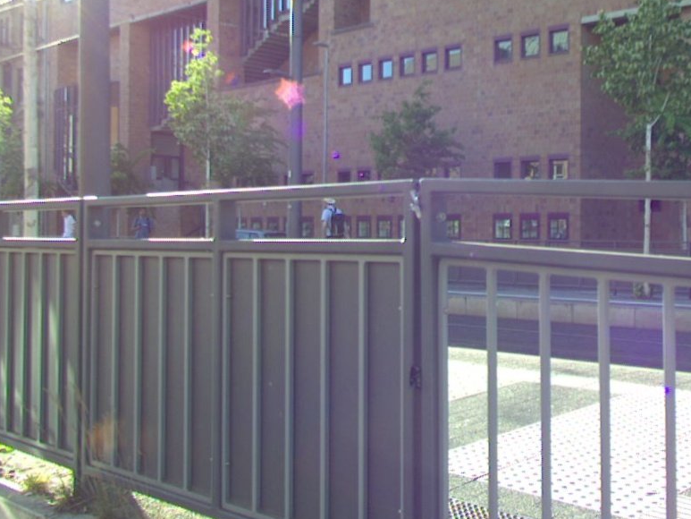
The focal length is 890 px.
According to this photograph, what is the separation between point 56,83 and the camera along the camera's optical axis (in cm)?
5683

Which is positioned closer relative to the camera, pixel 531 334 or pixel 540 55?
pixel 531 334

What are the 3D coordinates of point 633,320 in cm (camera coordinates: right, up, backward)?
(401, -83, -1213)

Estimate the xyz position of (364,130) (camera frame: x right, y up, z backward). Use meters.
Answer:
(0.85, 5.26, -37.16)

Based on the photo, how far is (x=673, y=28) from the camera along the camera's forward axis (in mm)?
13467

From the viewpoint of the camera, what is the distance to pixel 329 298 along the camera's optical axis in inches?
652

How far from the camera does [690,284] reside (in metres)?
14.6

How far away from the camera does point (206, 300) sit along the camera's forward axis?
63.2 feet

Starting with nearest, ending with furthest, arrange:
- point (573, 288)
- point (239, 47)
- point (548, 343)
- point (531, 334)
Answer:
point (548, 343) → point (531, 334) → point (573, 288) → point (239, 47)

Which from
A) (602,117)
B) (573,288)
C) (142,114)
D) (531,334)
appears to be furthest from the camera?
(142,114)

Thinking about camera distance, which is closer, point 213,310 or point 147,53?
point 213,310

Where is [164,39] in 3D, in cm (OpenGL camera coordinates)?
(-998, 1195, -5041)

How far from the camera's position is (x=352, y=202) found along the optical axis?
124 feet

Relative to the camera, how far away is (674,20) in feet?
44.8

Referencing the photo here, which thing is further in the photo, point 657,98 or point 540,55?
point 540,55

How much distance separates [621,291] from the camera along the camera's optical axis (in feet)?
50.8

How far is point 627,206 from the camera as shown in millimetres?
31890

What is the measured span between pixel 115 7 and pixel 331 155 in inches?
1398

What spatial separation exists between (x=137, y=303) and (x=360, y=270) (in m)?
4.80

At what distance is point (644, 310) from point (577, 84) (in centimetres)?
1915

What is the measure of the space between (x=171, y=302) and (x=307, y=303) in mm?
2883

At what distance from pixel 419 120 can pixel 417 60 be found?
4993mm

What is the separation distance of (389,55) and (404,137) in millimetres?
5844
